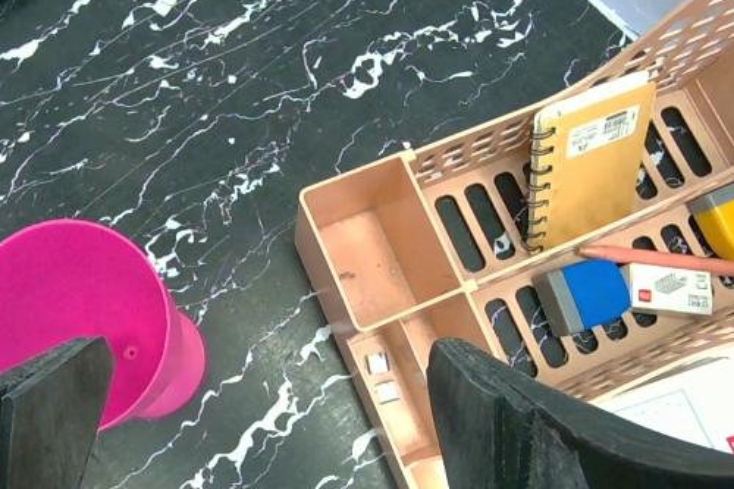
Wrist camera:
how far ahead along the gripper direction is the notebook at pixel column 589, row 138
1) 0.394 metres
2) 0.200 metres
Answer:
2)
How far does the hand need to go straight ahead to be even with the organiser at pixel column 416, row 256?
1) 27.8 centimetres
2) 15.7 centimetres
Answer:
2)
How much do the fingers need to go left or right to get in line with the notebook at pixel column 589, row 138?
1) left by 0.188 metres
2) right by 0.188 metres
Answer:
2)
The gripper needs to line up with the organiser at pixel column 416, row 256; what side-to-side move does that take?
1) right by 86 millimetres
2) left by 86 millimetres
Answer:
1)
